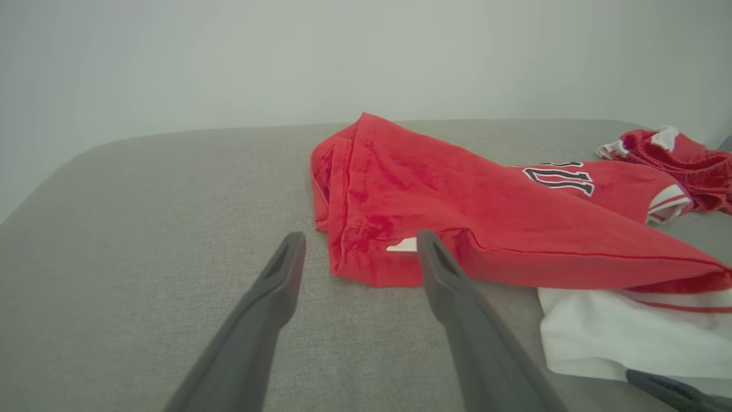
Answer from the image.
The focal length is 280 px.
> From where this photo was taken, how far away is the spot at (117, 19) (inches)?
Approx. 17.3in
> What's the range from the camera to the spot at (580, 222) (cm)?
Approx. 18.6cm
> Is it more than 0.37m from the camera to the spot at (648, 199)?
No
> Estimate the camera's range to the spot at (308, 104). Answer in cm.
Approx. 60.2cm
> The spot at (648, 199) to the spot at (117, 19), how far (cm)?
Approx. 76.7cm
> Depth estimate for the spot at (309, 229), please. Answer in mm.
Approx. 253mm
